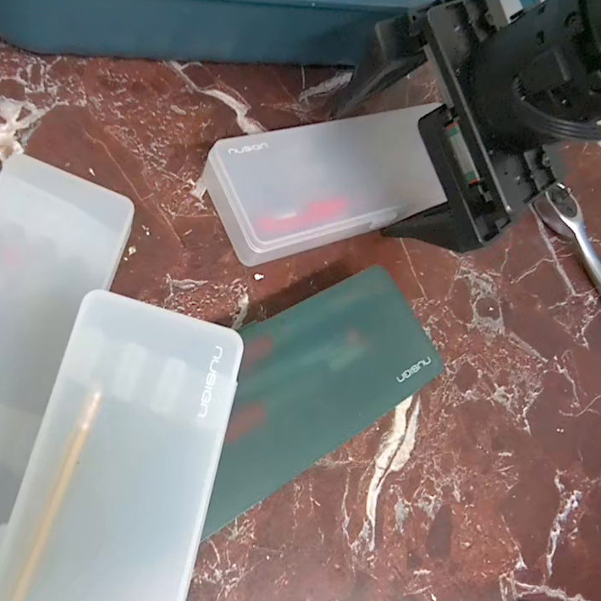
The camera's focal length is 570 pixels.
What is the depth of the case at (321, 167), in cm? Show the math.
True size ≈ 7.7 cm
Opposite edges: (313, 124), (335, 241)
Apparent size = √((335 − 313)² + (241 − 124)²) = 119 px
Distance from the camera = focal length × true size / apparent size = 570 × 7.7 / 119 = 36.9 cm
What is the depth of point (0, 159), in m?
0.312
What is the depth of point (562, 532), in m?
0.333
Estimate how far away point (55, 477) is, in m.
0.215
